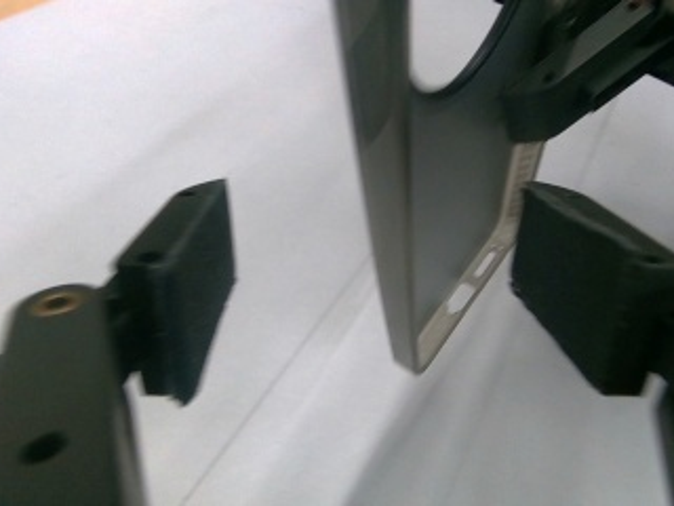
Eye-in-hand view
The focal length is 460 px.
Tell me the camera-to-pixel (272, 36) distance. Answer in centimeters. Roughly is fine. ~36 cm
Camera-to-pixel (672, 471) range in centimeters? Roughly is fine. ~7 cm
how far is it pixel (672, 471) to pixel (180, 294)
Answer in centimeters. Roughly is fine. ~8 cm
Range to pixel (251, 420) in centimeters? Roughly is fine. ~20 cm
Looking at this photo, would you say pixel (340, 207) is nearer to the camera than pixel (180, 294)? No
